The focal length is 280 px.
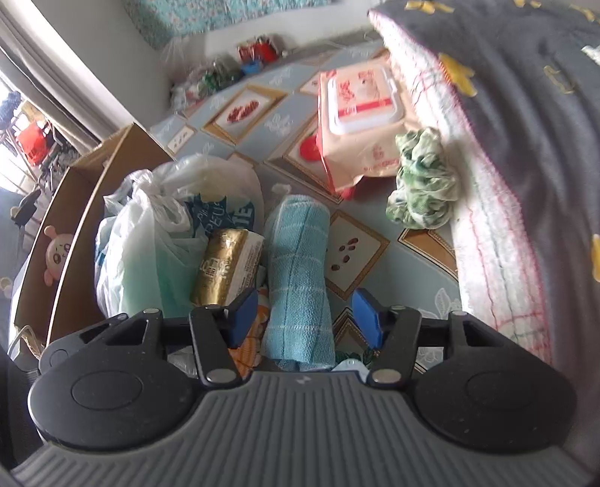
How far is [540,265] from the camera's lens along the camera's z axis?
13.3 cm

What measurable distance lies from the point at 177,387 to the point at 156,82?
1.992 metres

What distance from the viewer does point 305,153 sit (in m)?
0.347

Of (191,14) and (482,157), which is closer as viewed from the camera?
(482,157)

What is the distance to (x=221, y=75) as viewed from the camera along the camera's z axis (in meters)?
1.576

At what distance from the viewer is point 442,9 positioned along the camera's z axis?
310 mm

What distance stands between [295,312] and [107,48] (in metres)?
1.813

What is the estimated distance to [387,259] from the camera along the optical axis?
0.243 m

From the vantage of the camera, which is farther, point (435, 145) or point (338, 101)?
point (338, 101)

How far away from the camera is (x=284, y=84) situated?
0.453m

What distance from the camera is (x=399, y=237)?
0.248 m

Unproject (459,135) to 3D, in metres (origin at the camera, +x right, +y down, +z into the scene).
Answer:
(0.128, -0.076, 0.198)

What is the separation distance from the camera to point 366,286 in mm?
240

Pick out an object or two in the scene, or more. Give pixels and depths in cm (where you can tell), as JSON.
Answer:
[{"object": "gold tissue pack", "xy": [225, 266], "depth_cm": 22.1}, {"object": "cardboard box", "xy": [75, 210], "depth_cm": 47.1}, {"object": "rolled light-blue towel", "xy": [300, 277], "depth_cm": 21.8}, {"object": "pink toy", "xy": [56, 251]}, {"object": "folded grey quilt", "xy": [525, 150], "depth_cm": 17.9}, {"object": "green-white scrunchie", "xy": [424, 195], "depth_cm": 18.9}]

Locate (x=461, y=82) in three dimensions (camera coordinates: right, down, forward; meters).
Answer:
(0.153, -0.142, 0.215)

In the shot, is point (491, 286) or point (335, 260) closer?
point (491, 286)

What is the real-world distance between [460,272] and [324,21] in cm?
174.8

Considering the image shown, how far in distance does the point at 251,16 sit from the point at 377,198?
1.675 meters
